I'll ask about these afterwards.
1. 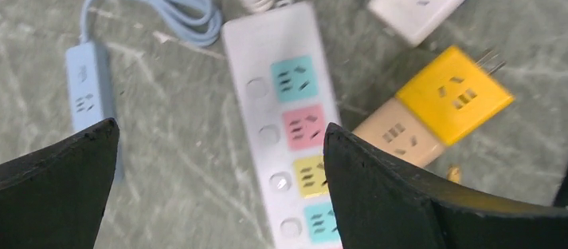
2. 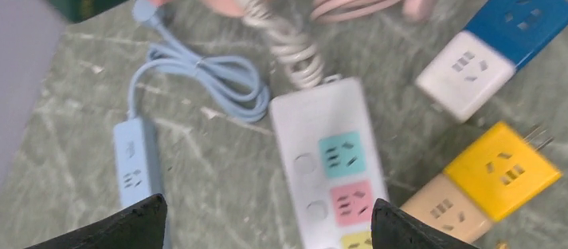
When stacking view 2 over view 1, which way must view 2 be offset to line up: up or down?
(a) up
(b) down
(a) up

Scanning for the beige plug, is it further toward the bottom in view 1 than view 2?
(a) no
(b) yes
(a) no

